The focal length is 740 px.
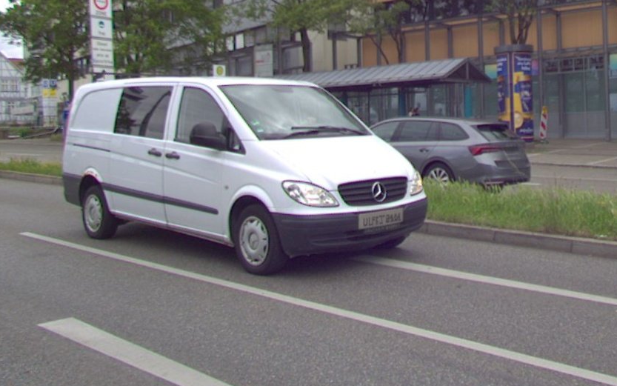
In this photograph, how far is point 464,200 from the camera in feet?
31.3

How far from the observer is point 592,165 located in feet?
38.9

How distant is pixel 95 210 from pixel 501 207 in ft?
15.8

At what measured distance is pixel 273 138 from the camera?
25.7 ft

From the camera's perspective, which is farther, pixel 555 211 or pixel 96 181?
pixel 96 181

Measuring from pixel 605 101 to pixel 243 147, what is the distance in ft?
103

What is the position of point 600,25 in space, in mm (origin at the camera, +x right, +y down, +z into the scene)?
(14360, -7910, 34226)

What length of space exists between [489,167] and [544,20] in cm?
2730

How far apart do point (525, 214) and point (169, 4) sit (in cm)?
3533

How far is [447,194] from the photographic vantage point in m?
10.00

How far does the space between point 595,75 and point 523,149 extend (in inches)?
1035

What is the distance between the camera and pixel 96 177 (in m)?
9.19

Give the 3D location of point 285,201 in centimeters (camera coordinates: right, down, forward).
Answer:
(-20, 7, 726)

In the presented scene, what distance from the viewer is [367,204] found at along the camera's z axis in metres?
7.87

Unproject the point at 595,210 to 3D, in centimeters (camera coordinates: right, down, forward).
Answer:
(328, 21, 818)

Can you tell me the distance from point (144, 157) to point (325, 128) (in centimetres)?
199

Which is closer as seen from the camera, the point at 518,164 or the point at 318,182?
the point at 318,182

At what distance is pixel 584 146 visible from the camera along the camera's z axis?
1152cm

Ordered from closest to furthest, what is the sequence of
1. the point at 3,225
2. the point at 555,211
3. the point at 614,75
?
the point at 555,211 < the point at 3,225 < the point at 614,75

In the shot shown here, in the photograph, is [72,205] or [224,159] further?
[72,205]

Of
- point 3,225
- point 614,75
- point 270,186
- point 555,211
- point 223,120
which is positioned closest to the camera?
point 270,186

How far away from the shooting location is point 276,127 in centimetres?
811

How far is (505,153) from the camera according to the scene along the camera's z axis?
11610mm
